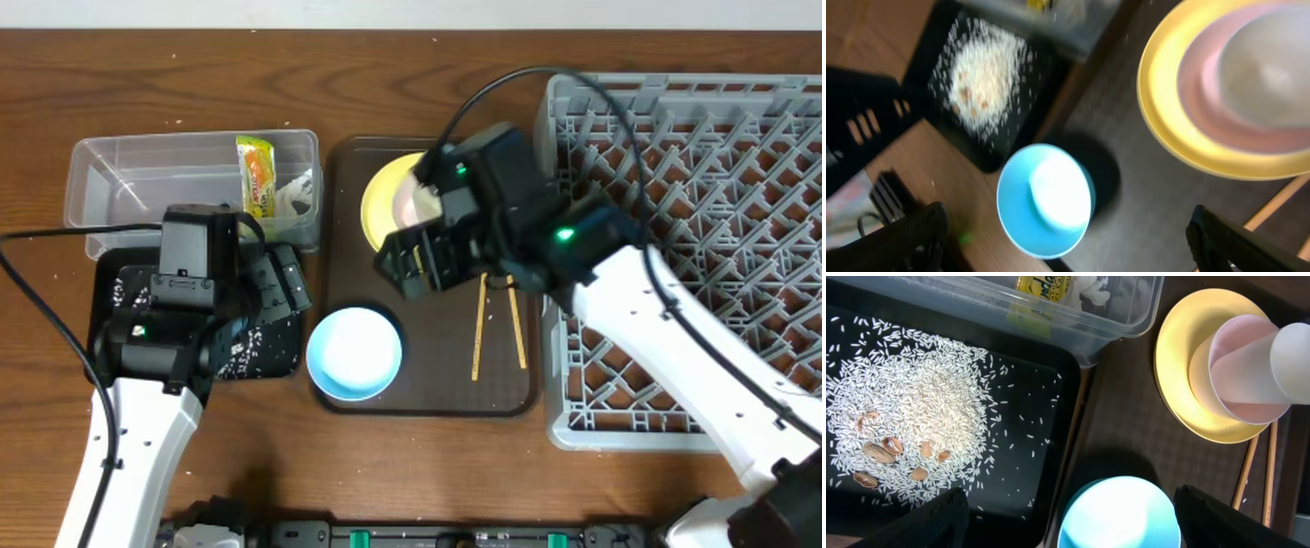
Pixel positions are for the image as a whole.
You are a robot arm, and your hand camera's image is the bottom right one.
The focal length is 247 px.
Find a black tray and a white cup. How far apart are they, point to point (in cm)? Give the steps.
Black tray: pixel (1045, 389), depth ≈ 26.0 cm
White cup: pixel (1295, 359), depth ≈ 22.7 cm
Difference across the image ≈ 23.8 cm
Depth difference = 26.0 - 22.7 = 3.3 cm
Total distance = √(difference across the image² + depth difference²) = √(23.8² + 3.3²) = 24.0 cm
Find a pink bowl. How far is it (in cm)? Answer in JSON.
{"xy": [1222, 347], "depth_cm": 28.7}
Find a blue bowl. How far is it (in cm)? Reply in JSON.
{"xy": [1121, 514], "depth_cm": 26.4}
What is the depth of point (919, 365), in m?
0.234
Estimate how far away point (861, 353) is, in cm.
22.5
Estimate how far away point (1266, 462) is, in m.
0.315
